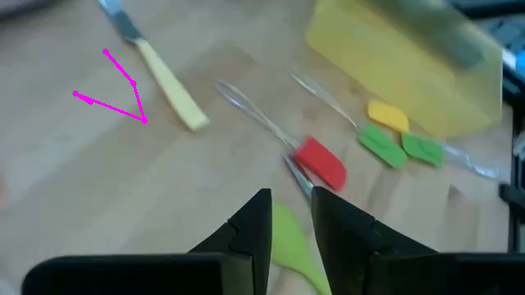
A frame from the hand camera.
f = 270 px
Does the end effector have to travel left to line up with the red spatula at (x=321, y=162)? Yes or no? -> no
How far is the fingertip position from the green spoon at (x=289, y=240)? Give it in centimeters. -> 13.9
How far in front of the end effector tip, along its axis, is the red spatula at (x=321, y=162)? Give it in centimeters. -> 15.6
